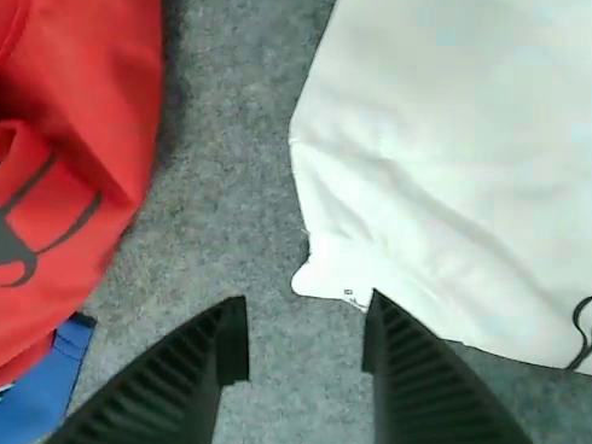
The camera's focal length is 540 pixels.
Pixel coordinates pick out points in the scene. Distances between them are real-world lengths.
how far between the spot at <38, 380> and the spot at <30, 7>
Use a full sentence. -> As the crow flies, the spot at <38, 380> to the spot at <30, 7> is 6.4 inches.
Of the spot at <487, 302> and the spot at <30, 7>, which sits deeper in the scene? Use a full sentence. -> When the spot at <487, 302> and the spot at <30, 7> are compared by camera distance, the farther is the spot at <487, 302>.
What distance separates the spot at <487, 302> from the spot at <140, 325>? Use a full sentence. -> The actual distance between the spot at <487, 302> and the spot at <140, 325> is close to 6.2 inches.
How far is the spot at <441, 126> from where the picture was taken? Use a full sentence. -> The distance between the camera and the spot at <441, 126> comes out to 9.1 inches.
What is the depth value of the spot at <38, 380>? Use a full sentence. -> The spot at <38, 380> lies at roughly 9.9 inches from the camera.
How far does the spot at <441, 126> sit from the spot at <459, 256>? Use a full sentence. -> Taking depth into account, the spot at <459, 256> and the spot at <441, 126> are 2.3 inches apart.
